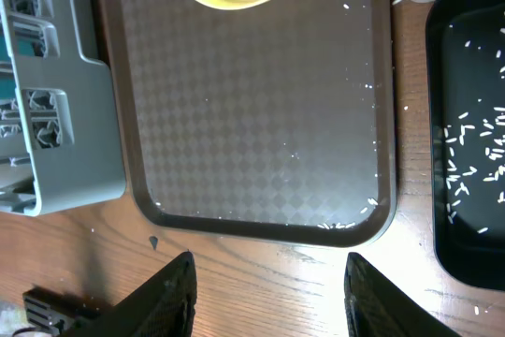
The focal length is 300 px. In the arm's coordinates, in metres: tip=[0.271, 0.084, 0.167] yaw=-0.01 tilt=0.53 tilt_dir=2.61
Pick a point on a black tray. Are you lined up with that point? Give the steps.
Black tray: pixel (478, 258)
Going straight down, the gripper lands at: (364, 177)
Offset right in the picture ≈ 0.083 m
Offset up in the picture ≈ -0.050 m
Picture right, in the arm's axes = (cos(yaw), sin(yaw)) = (cos(-0.01), sin(-0.01)) = (1.000, -0.010)
Picture up, in the arm's axes = (-sin(yaw), cos(yaw)) = (0.010, 1.000)
Move = offset right · picture right + offset up · picture up = 0.083 · (1.000, -0.010) + (-0.050) · (0.010, 1.000) = (0.083, -0.051) m
Target = tip + move = (0.271, 0.084) + (0.083, -0.051) = (0.354, 0.033) m
Distance to move = √(0.083² + (-0.051)²) = 0.097 m
Lined up (within 0.02 m)? 0.097 ≥ 0.02, so no
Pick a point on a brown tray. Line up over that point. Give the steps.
Brown tray: pixel (255, 110)
Going straight down, the gripper lands at: (364, 177)
Offset right in the picture ≈ -0.102 m
Offset up in the picture ≈ 0.055 m
Picture right, in the arm's axes = (cos(yaw), sin(yaw)) = (cos(-0.01), sin(-0.01)) = (1.000, -0.010)
Picture up, in the arm's axes = (-sin(yaw), cos(yaw)) = (0.010, 1.000)
Move = offset right · picture right + offset up · picture up = -0.102 · (1.000, -0.010) + 0.055 · (0.010, 1.000) = (-0.101, 0.056) m
Target = tip + move = (0.271, 0.084) + (-0.101, 0.056) = (0.170, 0.140) m
Distance to move = √((-0.101)² + 0.056²) = 0.115 m
Lined up before the move (within 0.02 m)? 0.115 ≥ 0.02, so no
